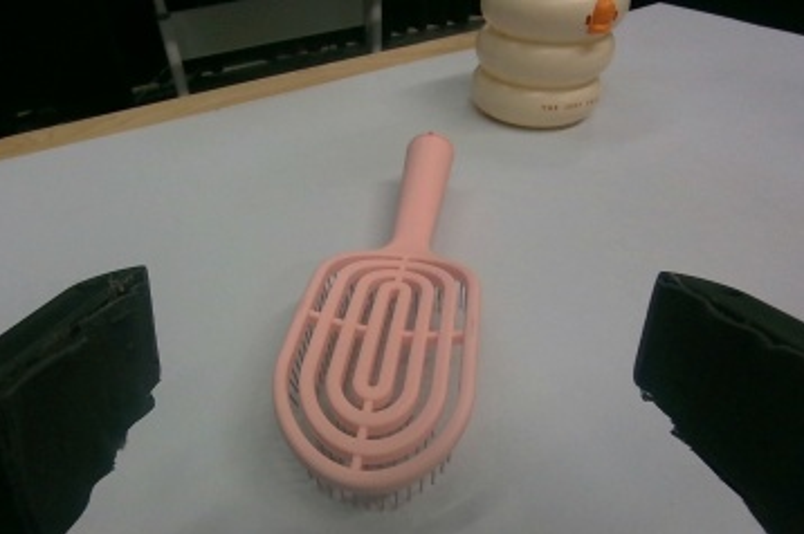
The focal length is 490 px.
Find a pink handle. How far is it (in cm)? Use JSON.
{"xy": [427, 164], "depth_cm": 28.9}
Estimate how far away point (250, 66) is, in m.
1.99
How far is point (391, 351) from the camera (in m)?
0.18
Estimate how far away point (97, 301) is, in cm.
7.5
